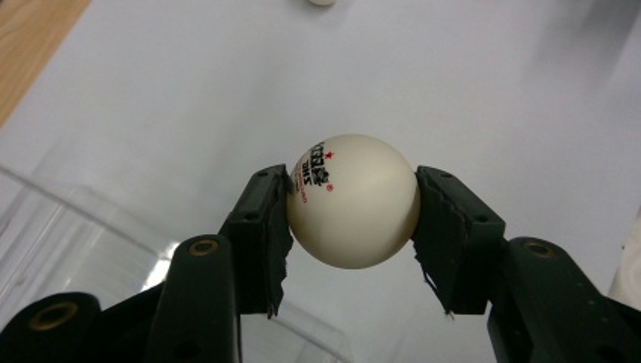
What's the range from the camera to point (157, 59)? ~285 mm.
What's the range from the camera to point (334, 330)? ~249 mm.
What's the range from the camera to point (611, 204)? ~267 mm.
What's the range from the camera to point (30, 100)? ~278 mm.
What's the range from the camera to point (64, 121)? ~275 mm.
